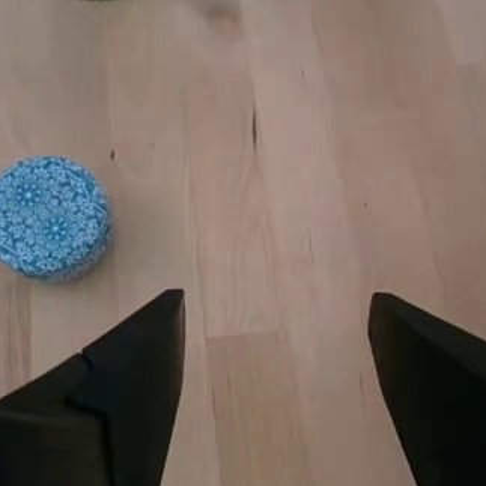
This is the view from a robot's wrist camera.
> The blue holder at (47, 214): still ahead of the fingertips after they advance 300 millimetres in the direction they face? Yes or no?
no
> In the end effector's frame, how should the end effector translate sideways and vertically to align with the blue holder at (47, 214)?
left 104 millimetres, down 21 millimetres
